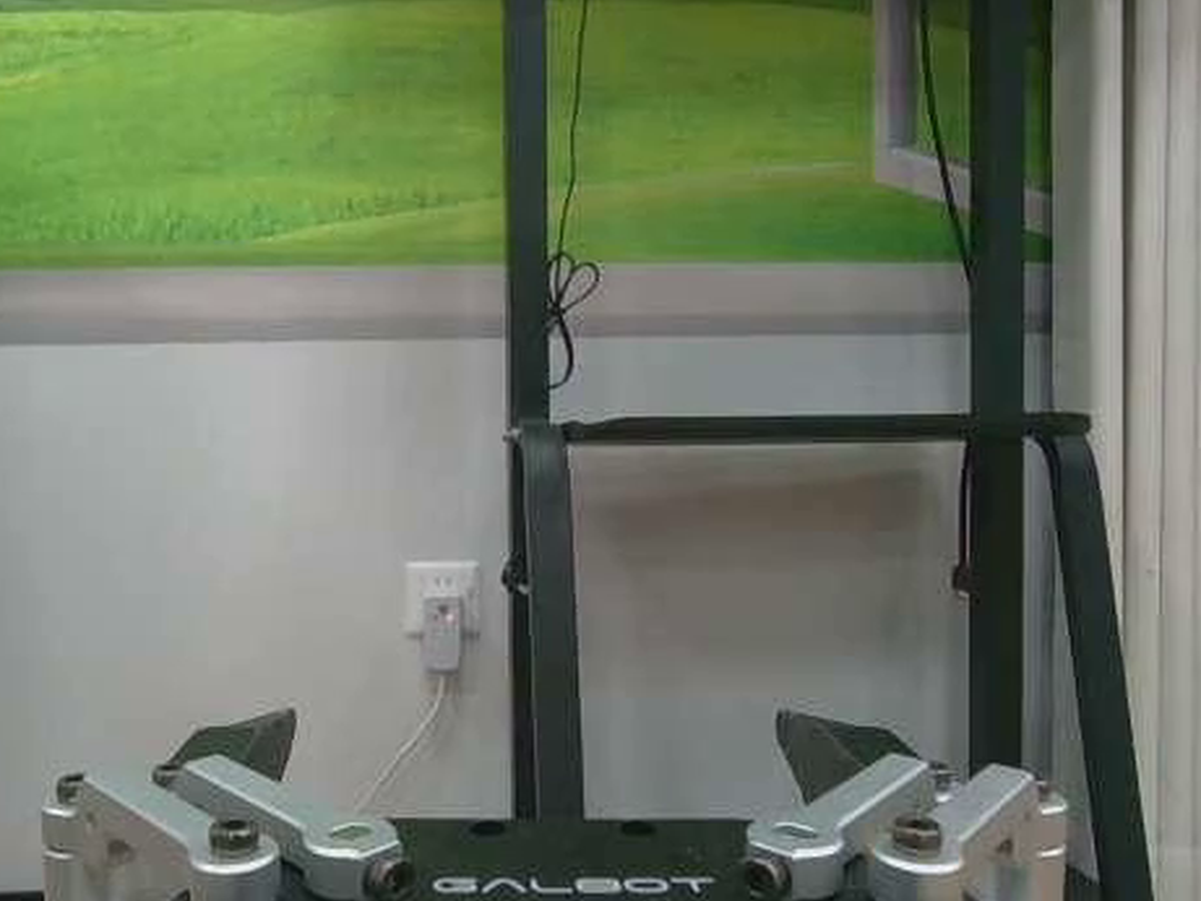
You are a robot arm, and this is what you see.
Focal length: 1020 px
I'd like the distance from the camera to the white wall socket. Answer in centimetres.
about 117.9 cm
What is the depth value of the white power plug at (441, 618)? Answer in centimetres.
about 115.8 cm
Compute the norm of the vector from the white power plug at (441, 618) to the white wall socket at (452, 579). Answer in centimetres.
about 4.9 cm
